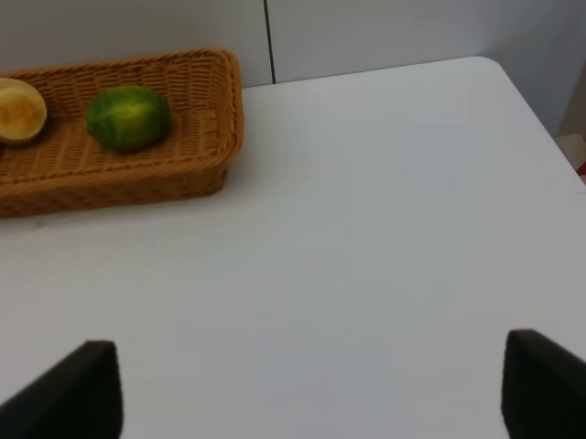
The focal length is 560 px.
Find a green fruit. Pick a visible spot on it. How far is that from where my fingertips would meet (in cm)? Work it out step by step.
Where the fingertips would meet: pixel (306, 359), depth ≈ 12.0 cm
Green fruit: pixel (129, 116), depth ≈ 54.7 cm
Forward = object depth - fingertip depth = 54.7 - 12.0 = 42.7 cm
Right of the fingertips ≈ -16.4 cm
Down from the fingertips ≈ -13.2 cm
Total distance = √(forward² + right² + down²) = √(42.7² + (-16.4)² + (-13.2)²) = 47.6 cm
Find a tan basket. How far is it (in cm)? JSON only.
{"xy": [136, 178], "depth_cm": 48.6}
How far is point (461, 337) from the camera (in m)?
0.418
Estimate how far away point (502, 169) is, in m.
0.543
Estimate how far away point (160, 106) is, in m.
0.571
